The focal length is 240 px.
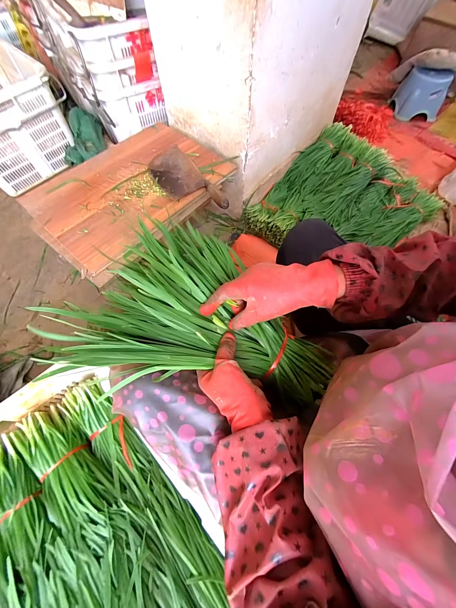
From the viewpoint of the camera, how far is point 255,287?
0.307 metres

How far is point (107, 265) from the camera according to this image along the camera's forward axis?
613 mm

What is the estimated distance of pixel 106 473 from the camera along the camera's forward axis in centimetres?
43.0

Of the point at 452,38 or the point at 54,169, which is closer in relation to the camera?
the point at 54,169

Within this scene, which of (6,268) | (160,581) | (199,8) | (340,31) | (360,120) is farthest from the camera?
(360,120)

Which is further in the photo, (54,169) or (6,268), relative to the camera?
(54,169)

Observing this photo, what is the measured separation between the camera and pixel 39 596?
0.350 metres

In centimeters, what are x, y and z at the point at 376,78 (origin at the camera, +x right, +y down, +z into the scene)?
(93.5, -141.9, 153.5)

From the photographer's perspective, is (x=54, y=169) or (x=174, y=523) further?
(x=54, y=169)

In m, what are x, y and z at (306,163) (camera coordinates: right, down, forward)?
(0.333, -0.601, 1.043)

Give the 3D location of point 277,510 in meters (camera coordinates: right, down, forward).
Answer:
(0.046, 0.189, 0.224)

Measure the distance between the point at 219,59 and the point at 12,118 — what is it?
83.8 centimetres

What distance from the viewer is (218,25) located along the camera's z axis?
566mm

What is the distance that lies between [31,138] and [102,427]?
47.63 inches

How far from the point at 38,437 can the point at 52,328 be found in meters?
0.540

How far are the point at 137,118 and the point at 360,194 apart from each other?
37.47 inches

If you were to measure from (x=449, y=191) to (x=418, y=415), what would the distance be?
1331 mm

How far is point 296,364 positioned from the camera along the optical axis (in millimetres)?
372

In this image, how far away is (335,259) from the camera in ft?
1.011

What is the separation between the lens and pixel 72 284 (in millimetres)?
927

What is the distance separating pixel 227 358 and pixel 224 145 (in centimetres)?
76.9

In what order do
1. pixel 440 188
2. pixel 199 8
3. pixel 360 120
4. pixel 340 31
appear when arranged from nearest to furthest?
1. pixel 199 8
2. pixel 340 31
3. pixel 440 188
4. pixel 360 120

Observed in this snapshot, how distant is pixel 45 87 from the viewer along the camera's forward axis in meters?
0.927
